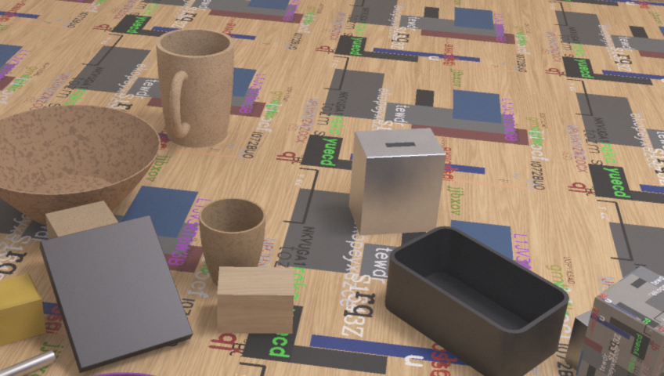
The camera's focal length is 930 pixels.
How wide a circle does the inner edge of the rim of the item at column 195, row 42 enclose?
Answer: 7 cm
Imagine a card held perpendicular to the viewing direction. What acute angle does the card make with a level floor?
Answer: 59°
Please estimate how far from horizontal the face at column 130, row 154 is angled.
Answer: 54°
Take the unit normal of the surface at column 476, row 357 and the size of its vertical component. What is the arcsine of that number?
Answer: 0°
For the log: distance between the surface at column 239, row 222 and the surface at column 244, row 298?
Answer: 9 cm
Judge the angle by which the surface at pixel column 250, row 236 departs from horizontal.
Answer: 89°
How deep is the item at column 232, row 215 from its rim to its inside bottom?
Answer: 6 cm
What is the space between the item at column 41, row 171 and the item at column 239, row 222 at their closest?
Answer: 8 cm
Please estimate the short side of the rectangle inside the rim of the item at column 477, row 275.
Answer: 7 cm
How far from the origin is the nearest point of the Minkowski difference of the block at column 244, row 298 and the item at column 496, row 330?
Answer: 7 cm
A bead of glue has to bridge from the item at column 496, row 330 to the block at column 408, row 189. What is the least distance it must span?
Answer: 6 cm
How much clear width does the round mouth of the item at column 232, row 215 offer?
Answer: 5 cm
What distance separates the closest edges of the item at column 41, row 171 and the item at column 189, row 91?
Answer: 3 cm
